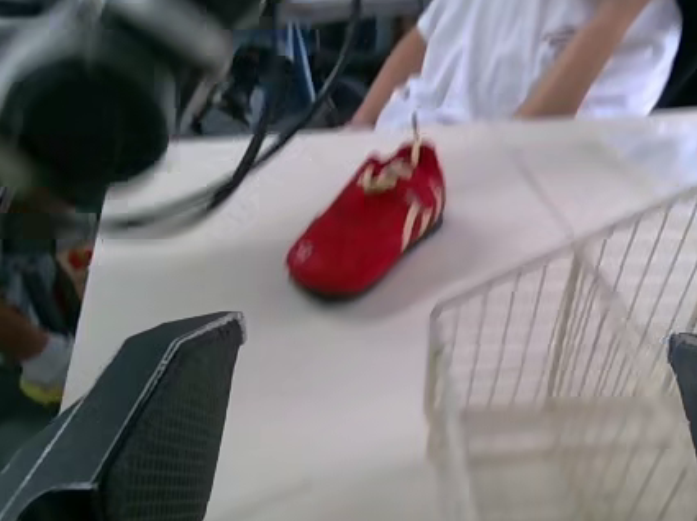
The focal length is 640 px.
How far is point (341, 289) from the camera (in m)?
0.444
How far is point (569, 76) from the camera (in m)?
0.852
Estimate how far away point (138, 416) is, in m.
0.066
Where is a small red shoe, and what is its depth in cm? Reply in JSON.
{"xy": [389, 207], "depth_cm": 47.6}
